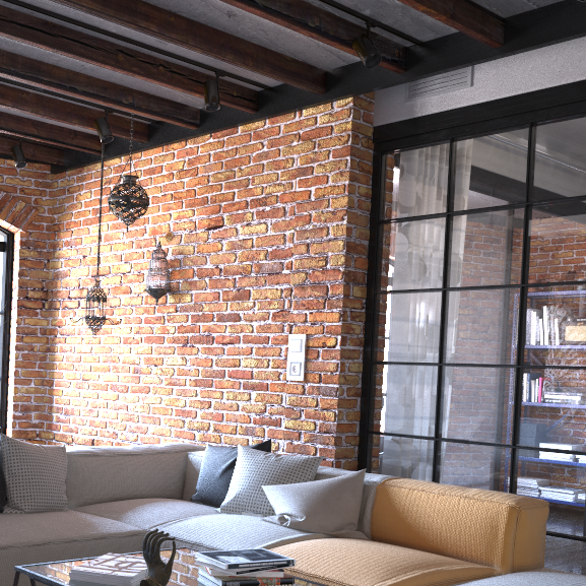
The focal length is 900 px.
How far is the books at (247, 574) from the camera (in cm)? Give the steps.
Opposite edges: (207, 571), (288, 574)
Actual span ≈ 26.6 cm
Span in pixels = √((288 - 207)² + (574 - 571)²) = 81 px
Depth = focal length · actual span / span in pixels = 900 · 26.6 / 81 = 295.6 cm
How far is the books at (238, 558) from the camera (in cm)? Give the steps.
Opposite edges: (197, 563), (290, 558)
Actual span ≈ 30.2 cm
Span in pixels = √((290 - 197)² + (563 - 558)²) = 93 px
Depth = focal length · actual span / span in pixels = 900 · 30.2 / 93 = 292.3 cm
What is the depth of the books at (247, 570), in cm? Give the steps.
Opposite edges: (197, 563), (293, 561)
Actual span ≈ 31.0 cm
Span in pixels = √((293 - 197)² + (563 - 561)²) = 96 px
Depth = focal length · actual span / span in pixels = 900 · 31.0 / 96 = 290.6 cm
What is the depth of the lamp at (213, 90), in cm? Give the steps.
Opposite edges: (216, 75), (217, 110)
Actual span ≈ 19.3 cm
Span in pixels = √((217 - 216)² + (110 - 75)²) = 35 px
Depth = focal length · actual span / span in pixels = 900 · 19.3 / 35 = 496.3 cm
